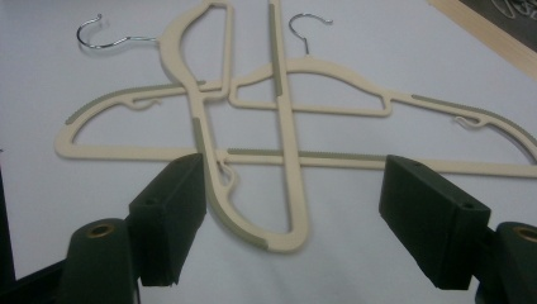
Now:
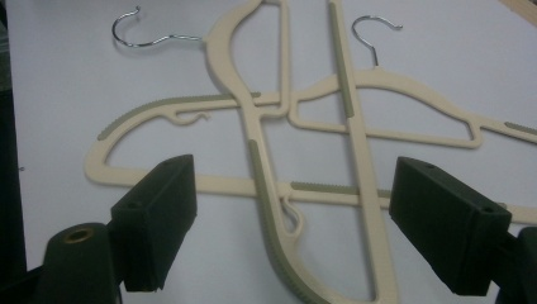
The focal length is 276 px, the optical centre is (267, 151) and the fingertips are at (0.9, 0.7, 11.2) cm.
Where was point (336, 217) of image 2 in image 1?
[263, 173]
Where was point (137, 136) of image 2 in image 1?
[100, 120]
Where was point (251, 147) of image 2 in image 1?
[195, 123]
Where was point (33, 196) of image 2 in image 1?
[12, 172]
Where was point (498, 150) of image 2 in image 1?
[404, 116]
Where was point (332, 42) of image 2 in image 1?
[270, 37]
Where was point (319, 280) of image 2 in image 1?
[247, 220]
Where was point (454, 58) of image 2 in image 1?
[375, 46]
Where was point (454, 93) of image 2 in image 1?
[372, 73]
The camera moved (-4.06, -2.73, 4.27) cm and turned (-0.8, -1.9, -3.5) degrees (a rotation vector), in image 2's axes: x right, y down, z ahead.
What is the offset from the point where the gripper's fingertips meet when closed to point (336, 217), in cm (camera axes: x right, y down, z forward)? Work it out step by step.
In image 1: (263, 173)
Lens distortion: small
With the camera's turn undone = (263, 173) rotated by (0.8, 1.9, 3.5) degrees = (271, 169)
Disparity in x = 271 − 336 = -65 px
Pixels from centre = 271 − 267 = 4 px
Depth = (focal length × move right − pixels from centre × move ahead) ÷ disparity = (276 × (-4.06) − 4 × 4.27) ÷ (-65) = (-1120.56 − 17.08) ÷ (-65) = -1137.64 ÷ (-65) = 17.5 cm
Right of the camera = (x − centre x) × depth ÷ focal length = (336 − 267) × 17.5 ÷ 276 = 4.4 cm
Down from the camera = (y − centre y) × depth ÷ focal length = (217 − 151) × 17.5 ÷ 276 = 4.2 cm
Offset = (right, down, depth) − fingertips = (4.4, 4.2, 17.5) − (0.9, 0.7, 11.2) = (3.5, 3.5, 6.3) cm
Between the fingers? no
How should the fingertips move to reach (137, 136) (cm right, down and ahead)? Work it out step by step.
In image 1: (100, 120)
Lens distortion: small
With the camera's turn undone = (100, 120) rotated by (0.8, 1.9, 3.5) degrees = (114, 107)
Disparity in y = 107 − 136 = -29 px
Pixels from centre = 107 − 151 = -44 px
Depth = (focal length × move down − pixels from centre × move ahead) ÷ disparity = (276 × (-2.73) − (-44) × 4.27) ÷ (-29) = (-753.48 − (-187.88)) ÷ (-29) = -565.6 ÷ (-29) = 19.5 cm
Right of the camera = (x − centre x) × depth ÷ focal length = (137 − 267) × 19.5 ÷ 276 = -9.2 cm
Down from the camera = (y − centre y) × depth ÷ focal length = (136 − 151) × 19.5 ÷ 276 = -1.1 cm
Offset = (right, down, depth) − fingertips = (-9.2, -1.1, 19.5) − (0.9, 0.7, 11.2) = (-10.1, -1.8, 8.3) cm
Between the fingers? no
